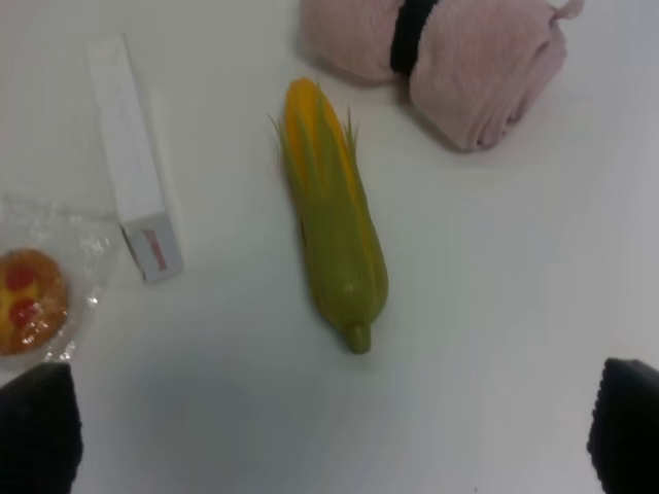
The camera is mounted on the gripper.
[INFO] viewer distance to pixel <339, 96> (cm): 48
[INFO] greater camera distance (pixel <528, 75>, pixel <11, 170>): pixel <11, 170>
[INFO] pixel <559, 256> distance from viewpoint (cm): 40
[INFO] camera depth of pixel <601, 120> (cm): 43
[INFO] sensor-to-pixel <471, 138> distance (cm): 41
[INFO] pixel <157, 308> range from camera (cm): 43
